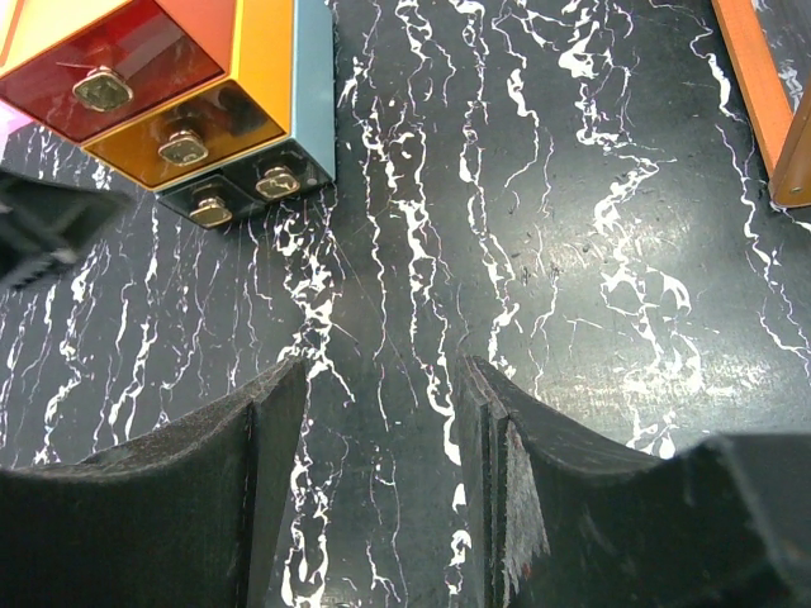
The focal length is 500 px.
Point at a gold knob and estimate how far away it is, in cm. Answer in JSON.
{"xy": [184, 148], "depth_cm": 40.6}
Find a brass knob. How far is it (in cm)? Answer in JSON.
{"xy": [103, 91], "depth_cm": 34.8}
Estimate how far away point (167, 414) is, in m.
0.48
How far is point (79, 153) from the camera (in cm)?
70.5
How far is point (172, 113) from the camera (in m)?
0.38
